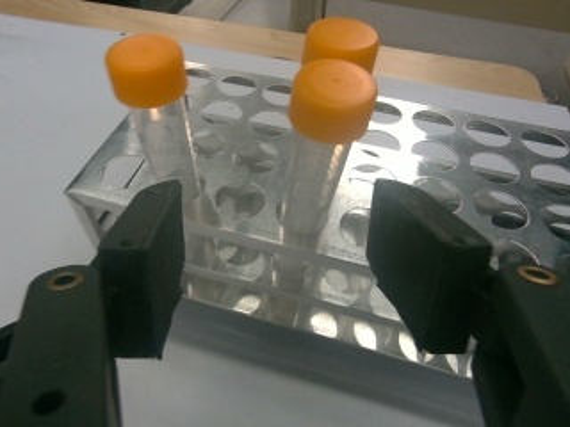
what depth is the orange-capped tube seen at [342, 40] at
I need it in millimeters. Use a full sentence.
From the lens, the orange-capped tube seen at [342, 40] is about 106mm away.

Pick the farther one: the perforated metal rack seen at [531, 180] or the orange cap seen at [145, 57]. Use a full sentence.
Of the pair the perforated metal rack seen at [531, 180] and the orange cap seen at [145, 57], the one farther out is the perforated metal rack.

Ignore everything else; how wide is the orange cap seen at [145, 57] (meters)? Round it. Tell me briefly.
The orange cap seen at [145, 57] measures 0.02m across.

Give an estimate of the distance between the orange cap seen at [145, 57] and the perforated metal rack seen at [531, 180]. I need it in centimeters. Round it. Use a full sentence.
The straight-line distance between the orange cap seen at [145, 57] and the perforated metal rack seen at [531, 180] is 15cm.

